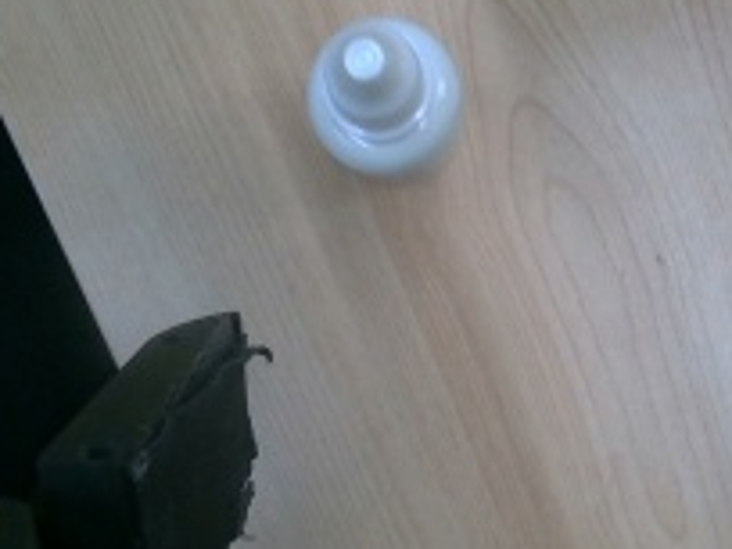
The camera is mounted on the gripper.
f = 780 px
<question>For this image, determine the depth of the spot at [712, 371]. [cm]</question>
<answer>about 19.8cm</answer>
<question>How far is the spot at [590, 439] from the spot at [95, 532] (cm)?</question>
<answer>about 15.9cm</answer>
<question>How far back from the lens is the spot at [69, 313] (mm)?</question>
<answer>about 290mm</answer>
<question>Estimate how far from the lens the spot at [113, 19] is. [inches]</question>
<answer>about 8.2in</answer>
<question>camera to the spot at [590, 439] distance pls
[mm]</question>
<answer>about 202mm</answer>
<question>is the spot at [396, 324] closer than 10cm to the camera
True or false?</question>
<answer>false</answer>
